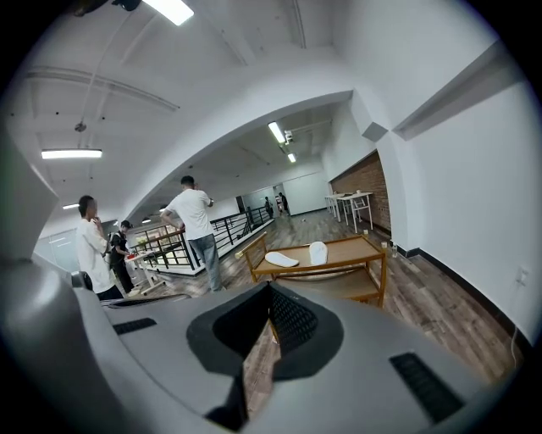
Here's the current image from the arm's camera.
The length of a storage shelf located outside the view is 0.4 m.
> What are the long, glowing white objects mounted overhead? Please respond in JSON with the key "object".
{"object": "ceiling lights"}
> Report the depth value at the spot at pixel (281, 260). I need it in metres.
0.67 m
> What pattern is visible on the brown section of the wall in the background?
A brick pattern
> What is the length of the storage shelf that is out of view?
The length of the storage shelf is 0.4 m.
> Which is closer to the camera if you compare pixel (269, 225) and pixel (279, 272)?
pixel (279, 272)
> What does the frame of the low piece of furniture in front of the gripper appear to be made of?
The frame appears to be made of wood.
